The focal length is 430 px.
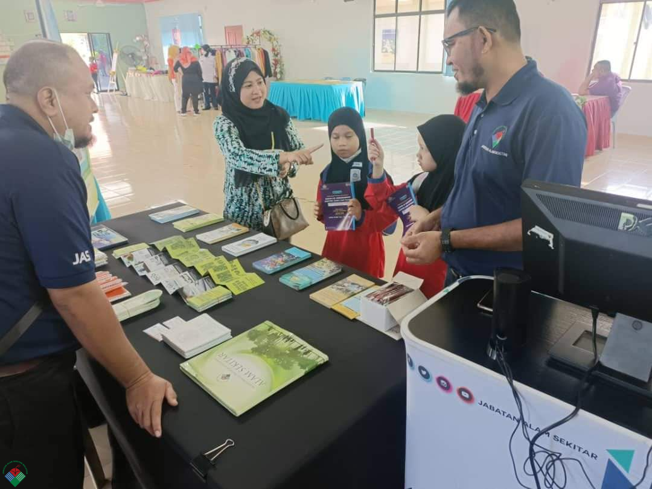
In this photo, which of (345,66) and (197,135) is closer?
(197,135)

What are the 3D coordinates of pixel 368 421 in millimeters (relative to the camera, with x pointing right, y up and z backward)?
(95, -397, -959)

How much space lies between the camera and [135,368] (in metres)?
0.98

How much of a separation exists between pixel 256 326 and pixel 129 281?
598mm

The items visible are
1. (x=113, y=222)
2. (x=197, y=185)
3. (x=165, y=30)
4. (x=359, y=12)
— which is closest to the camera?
(x=113, y=222)

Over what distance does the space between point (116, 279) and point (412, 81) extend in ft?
31.2

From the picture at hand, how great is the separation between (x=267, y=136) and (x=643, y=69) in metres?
7.93

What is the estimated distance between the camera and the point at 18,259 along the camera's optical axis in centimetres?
89

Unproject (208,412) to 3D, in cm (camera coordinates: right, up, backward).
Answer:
(-26, -37, -95)

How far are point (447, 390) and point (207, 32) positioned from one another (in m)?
16.2

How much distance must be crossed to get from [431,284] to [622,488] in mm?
1203

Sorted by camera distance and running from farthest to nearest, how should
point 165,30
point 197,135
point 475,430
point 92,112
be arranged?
point 165,30 → point 197,135 → point 92,112 → point 475,430

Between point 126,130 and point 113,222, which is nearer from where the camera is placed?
point 113,222

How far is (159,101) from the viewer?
13.7 metres

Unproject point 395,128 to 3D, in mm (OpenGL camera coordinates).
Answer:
(1322, 2210, -8180)

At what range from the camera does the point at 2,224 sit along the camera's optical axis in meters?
0.84

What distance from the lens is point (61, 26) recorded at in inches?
614

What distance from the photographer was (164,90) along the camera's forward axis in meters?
13.2

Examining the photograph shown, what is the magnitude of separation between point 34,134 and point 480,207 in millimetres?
1170

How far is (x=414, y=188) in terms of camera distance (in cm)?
194

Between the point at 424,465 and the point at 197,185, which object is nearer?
the point at 424,465

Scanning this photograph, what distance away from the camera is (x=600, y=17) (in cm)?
721

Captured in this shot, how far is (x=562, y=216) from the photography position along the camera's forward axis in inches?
29.6
